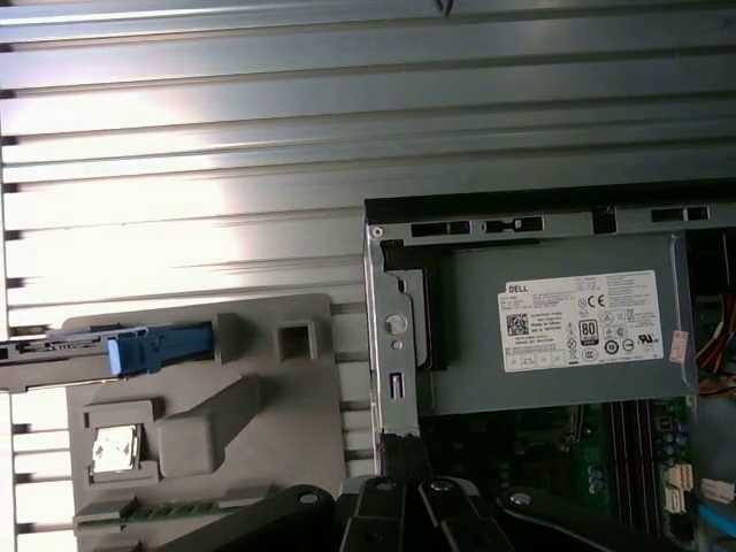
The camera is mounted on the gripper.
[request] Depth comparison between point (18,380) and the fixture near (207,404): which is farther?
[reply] I think the fixture near (207,404).
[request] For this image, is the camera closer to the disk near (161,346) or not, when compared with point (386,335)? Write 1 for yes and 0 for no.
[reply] 0
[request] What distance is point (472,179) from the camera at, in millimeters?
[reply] Estimated at 380 millimeters.
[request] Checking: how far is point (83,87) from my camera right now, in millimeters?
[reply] Depth: 380 millimeters.
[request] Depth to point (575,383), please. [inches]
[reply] Estimated at 8.5 inches.
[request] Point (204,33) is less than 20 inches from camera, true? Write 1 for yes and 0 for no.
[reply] 1
